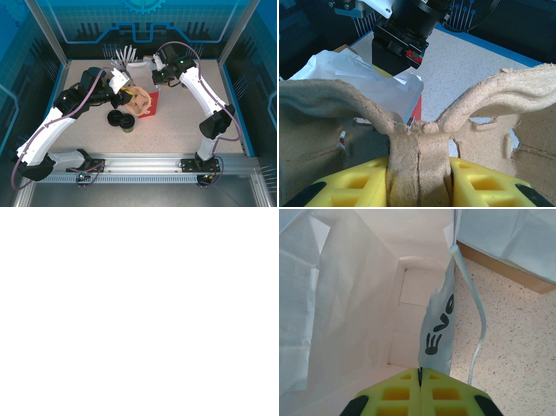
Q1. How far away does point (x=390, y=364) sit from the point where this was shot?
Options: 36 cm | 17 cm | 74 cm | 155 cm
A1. 36 cm

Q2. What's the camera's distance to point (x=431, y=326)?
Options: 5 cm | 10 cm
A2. 10 cm

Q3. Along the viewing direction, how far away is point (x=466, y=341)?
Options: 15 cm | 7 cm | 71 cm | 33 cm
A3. 33 cm

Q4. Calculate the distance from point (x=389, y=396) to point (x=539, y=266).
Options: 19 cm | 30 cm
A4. 30 cm

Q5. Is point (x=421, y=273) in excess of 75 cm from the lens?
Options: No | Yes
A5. No

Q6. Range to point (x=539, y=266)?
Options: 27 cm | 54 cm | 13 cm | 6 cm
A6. 27 cm

